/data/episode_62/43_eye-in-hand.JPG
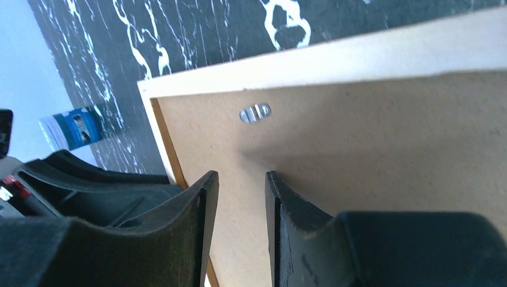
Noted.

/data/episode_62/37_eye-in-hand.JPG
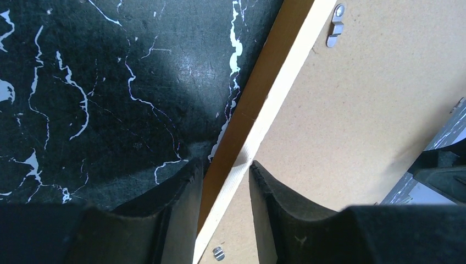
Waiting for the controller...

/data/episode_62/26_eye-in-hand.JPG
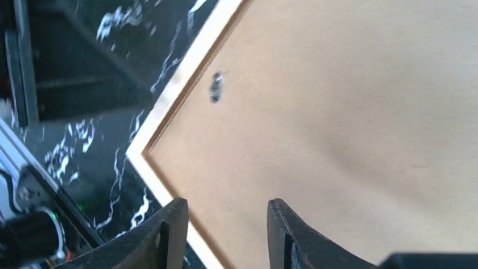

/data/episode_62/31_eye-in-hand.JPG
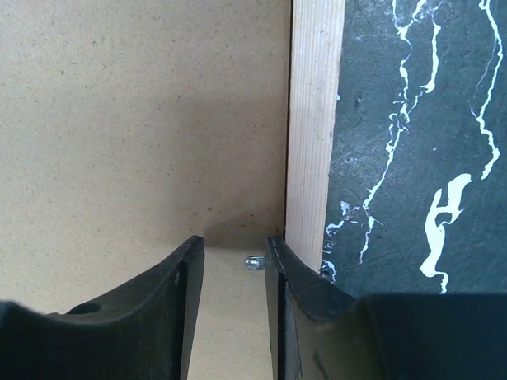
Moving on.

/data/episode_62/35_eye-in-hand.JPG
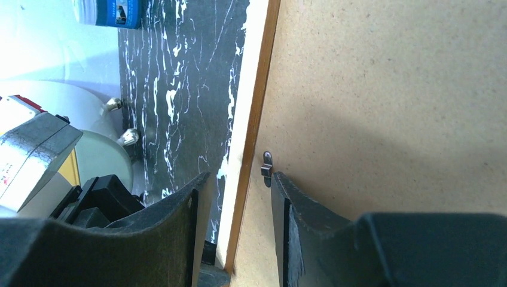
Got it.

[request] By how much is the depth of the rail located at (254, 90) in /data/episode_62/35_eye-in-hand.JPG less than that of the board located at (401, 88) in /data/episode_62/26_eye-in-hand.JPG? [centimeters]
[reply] 4.2 centimetres
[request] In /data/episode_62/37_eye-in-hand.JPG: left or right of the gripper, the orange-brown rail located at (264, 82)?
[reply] right
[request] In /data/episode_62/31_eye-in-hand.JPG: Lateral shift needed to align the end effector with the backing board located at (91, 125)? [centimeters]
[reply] 5.2 centimetres left
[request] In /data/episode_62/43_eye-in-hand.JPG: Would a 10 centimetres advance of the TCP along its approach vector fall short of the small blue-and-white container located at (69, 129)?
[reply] yes
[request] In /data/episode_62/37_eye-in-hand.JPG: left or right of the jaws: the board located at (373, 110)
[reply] right
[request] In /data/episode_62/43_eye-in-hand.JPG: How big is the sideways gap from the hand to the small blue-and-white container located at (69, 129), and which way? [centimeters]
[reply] 28.7 centimetres left
